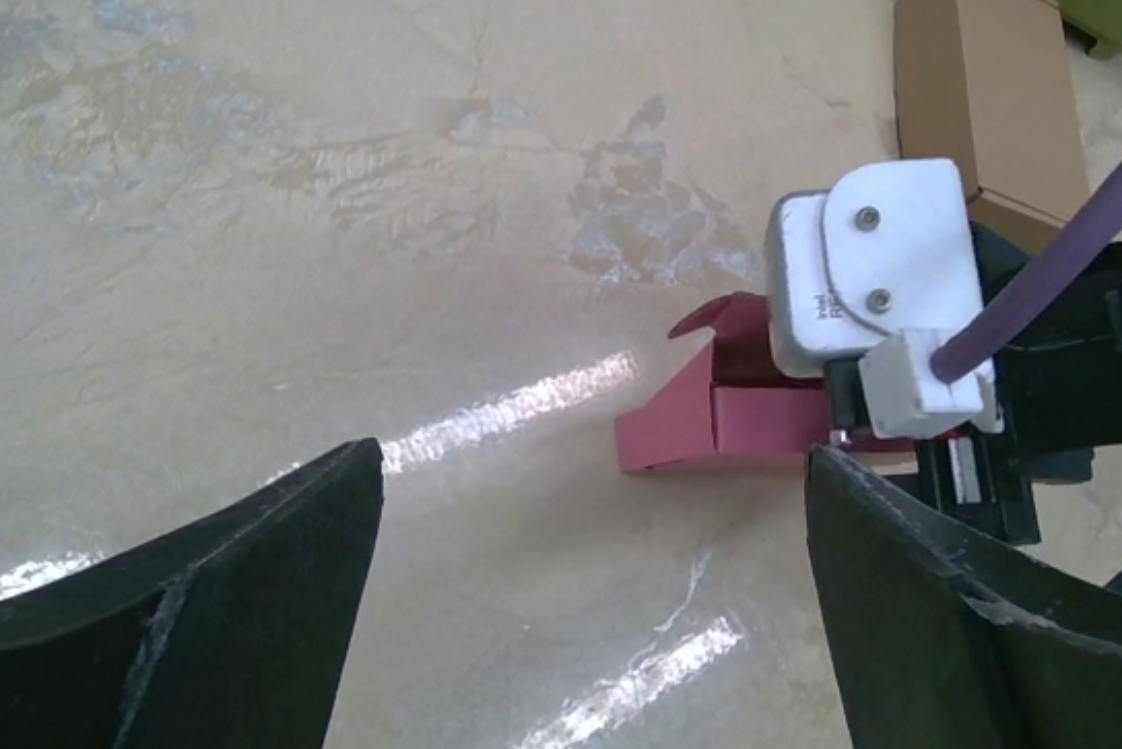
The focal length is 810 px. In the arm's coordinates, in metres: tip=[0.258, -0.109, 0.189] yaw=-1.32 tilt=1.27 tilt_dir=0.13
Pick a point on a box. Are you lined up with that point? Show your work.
Box: pixel (724, 419)
Where the gripper would land if lowered vertically: (427, 565)
Error right in the picture ≈ 0.082 m
Error up in the picture ≈ 0.043 m
Picture right, in the arm's axes = (cos(yaw), sin(yaw)) = (cos(-1.32), sin(-1.32)) = (0.248, -0.969)
Picture up, in the arm's axes = (-sin(yaw), cos(yaw)) = (0.969, 0.248)
Move = error right × picture right + error up × picture up = 0.082 × (0.248, -0.969) + 0.043 × (0.969, 0.248) = (0.062, -0.069) m
New position = tip + move = (0.258, -0.109) + (0.062, -0.069) = (0.320, -0.178) m
Length of the move = √(0.062² + (-0.069)²) = 0.093 m
Lined up (within 0.02 m)? 0.093 ≥ 0.02, so no
